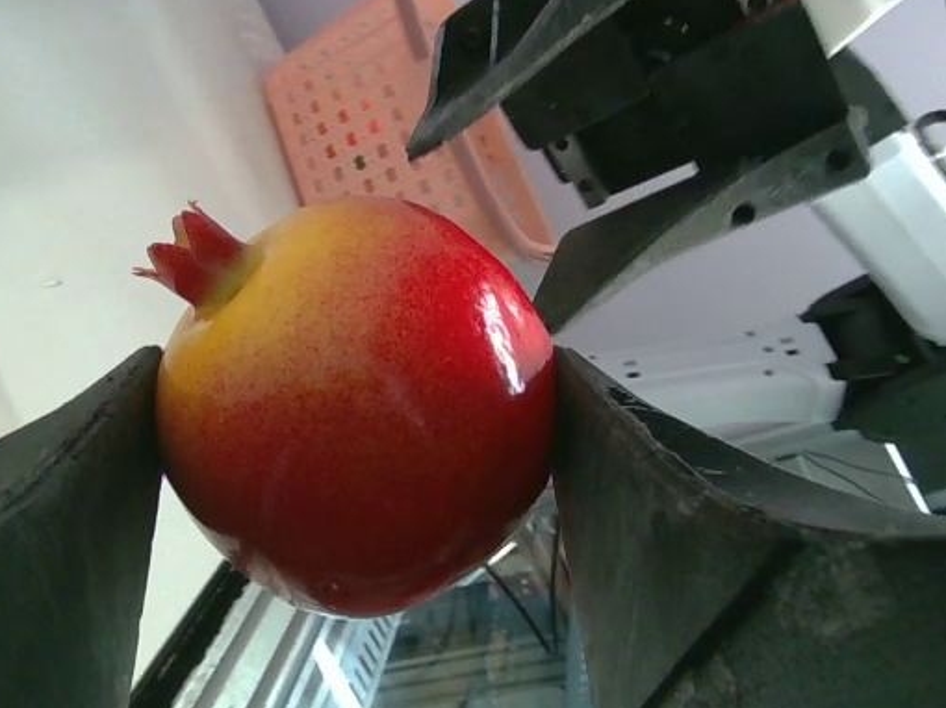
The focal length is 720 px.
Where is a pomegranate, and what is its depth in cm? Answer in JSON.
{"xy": [357, 395], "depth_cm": 10.7}
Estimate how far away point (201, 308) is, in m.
0.12
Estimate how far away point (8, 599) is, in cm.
7.5
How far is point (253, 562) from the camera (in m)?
0.11
